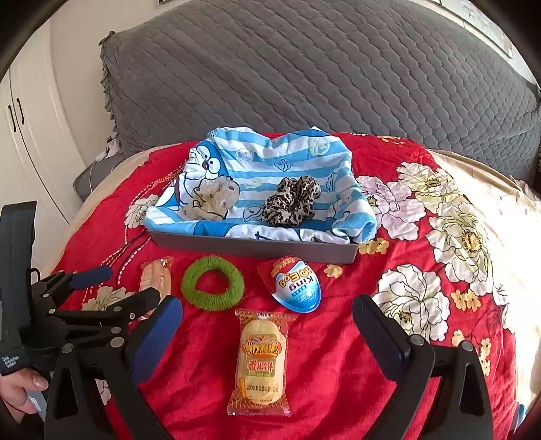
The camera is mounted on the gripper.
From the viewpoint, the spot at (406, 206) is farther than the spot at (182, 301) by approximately 0.039 m.
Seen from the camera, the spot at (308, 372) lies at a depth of 0.163 m.
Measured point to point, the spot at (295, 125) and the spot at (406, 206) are 0.433 m apart.
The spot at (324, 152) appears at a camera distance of 0.339 m.
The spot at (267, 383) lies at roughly 0.143 m from the camera.
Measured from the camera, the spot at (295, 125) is 0.565 m away.
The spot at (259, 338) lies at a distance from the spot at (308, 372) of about 0.059 m.
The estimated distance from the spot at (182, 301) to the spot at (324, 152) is 0.327 m.
